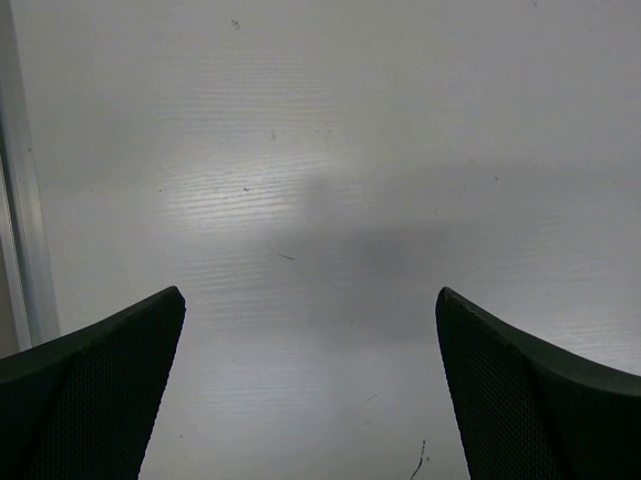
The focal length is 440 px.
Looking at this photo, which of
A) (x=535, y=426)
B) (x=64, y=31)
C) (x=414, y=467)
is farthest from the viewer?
(x=414, y=467)

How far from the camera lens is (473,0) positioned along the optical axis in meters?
0.31

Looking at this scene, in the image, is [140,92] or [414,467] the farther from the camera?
[414,467]

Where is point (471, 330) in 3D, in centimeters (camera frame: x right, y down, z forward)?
(3.8, 2.3, 11.0)

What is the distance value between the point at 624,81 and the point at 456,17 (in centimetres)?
13.3

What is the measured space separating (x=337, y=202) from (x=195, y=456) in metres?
0.23

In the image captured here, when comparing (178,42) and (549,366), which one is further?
(178,42)

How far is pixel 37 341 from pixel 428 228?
311 millimetres

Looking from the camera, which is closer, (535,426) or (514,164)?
(535,426)

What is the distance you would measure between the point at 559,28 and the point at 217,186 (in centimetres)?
27.2

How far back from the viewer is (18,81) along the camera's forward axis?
31.0cm

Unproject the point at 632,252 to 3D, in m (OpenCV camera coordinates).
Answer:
(0.238, 0.010, 0.325)

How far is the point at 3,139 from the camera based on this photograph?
0.32 metres

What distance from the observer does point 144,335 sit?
116mm

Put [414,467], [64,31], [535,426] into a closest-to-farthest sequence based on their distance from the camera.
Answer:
1. [535,426]
2. [64,31]
3. [414,467]

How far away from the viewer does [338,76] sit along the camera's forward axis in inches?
12.26

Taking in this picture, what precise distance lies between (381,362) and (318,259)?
0.09 m

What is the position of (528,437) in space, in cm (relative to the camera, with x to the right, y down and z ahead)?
(3.8, 3.6, 7.9)

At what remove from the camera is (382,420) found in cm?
33.6

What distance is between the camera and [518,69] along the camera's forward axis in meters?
0.31

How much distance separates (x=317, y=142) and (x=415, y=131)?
72mm

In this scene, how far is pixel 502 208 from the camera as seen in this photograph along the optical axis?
12.65 inches

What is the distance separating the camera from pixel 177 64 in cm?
30.9
